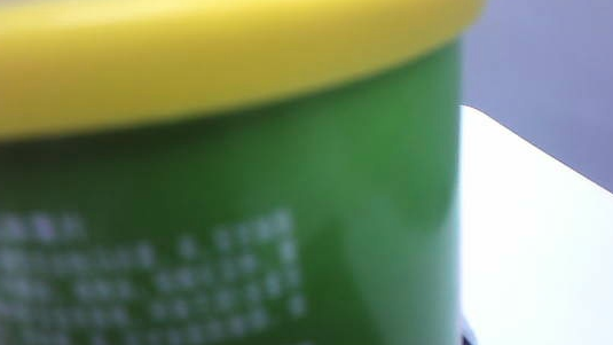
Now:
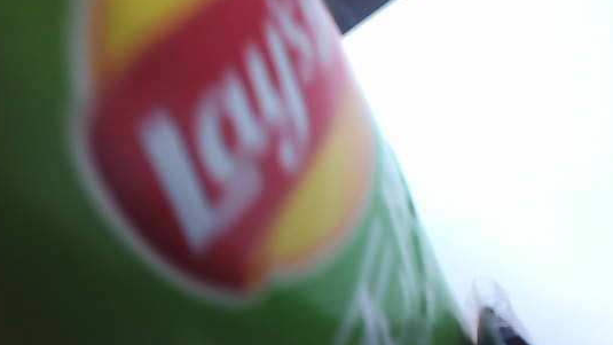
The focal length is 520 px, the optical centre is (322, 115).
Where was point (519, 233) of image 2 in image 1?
out of view
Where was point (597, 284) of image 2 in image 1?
out of view
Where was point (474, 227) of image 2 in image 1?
out of view
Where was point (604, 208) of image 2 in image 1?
out of view
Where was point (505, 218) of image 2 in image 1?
out of view
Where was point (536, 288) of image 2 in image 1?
out of view
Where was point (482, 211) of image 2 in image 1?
out of view
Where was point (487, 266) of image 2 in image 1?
out of view
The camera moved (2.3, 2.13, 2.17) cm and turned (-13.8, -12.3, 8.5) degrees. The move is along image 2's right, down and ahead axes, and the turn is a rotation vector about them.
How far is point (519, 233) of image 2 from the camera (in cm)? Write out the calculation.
In image 1: out of view, so can't triangulate
Estimated depth ≈ 21.0 cm
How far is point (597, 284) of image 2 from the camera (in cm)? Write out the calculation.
In image 1: out of view, so can't triangulate
Estimated depth ≈ 18.2 cm
